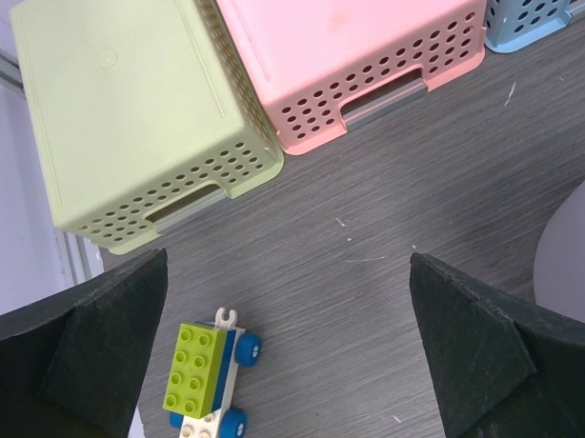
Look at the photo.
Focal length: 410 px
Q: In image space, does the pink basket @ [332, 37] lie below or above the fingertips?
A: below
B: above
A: B
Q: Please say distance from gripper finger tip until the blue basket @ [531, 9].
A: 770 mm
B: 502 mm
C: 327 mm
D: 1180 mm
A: C
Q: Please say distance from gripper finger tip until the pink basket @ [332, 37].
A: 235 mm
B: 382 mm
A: A
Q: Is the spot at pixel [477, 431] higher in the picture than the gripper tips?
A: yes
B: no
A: B
